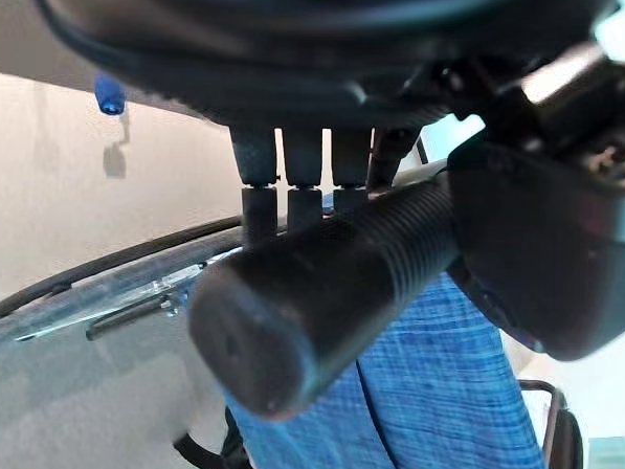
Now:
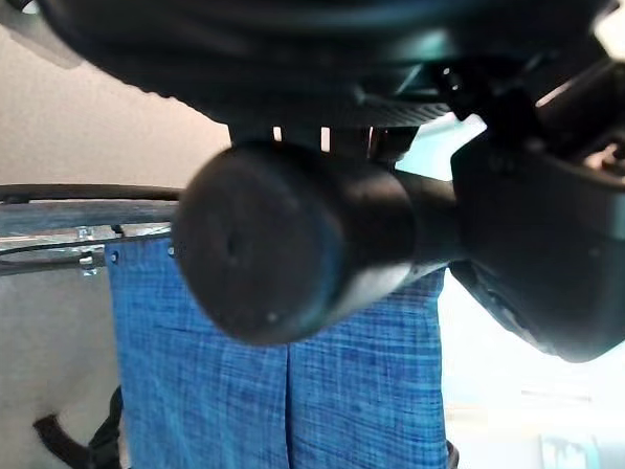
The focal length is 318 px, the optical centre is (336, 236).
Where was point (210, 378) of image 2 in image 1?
hidden
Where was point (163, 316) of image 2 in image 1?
hidden
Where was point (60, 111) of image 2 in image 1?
[104, 181]
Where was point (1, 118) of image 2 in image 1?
[61, 204]
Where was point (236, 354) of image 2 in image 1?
hidden
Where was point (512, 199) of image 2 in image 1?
on the gripper
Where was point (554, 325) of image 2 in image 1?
on the gripper
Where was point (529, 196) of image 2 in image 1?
on the gripper
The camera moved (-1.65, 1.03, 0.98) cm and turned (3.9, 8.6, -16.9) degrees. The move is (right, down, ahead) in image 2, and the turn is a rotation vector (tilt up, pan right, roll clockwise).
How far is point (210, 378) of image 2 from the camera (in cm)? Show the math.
Same point in image 1: hidden, so can't triangulate
Depth ~ 21.4 cm
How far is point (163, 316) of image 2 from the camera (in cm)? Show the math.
Same point in image 1: hidden, so can't triangulate
Depth ~ 24.2 cm
